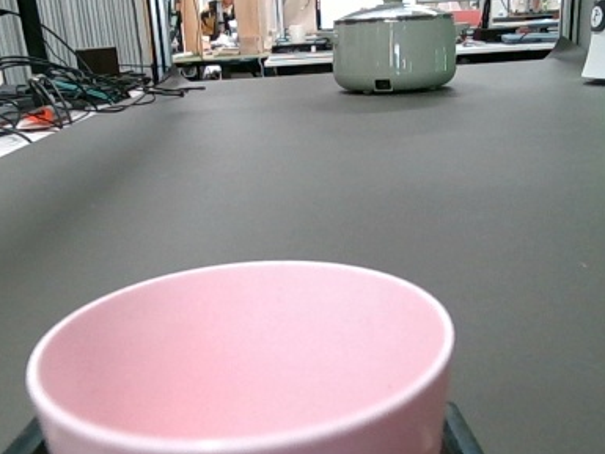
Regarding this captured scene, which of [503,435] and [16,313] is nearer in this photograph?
[503,435]

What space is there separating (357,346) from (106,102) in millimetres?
1311

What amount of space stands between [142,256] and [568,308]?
252 mm

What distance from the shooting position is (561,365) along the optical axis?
0.798ft

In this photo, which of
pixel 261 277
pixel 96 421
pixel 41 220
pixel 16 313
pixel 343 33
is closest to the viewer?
pixel 96 421

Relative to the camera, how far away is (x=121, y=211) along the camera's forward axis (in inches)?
19.65

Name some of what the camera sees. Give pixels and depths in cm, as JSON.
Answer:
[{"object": "pink cup", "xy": [241, 415], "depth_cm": 14.6}]

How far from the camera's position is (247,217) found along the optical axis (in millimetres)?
458

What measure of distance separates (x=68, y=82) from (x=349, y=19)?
62.6 centimetres

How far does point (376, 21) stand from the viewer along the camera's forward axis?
1113 mm

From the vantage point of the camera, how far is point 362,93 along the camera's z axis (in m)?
1.205

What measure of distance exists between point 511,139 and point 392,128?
0.549 ft

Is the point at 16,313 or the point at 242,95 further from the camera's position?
the point at 242,95

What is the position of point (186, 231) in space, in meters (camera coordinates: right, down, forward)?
(-0.084, 0.003, 0.438)

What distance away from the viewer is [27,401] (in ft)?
0.789

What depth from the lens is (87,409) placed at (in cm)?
12.0

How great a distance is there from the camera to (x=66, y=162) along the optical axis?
2.323 feet

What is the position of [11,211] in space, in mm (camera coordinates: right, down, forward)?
(-252, -14, 521)
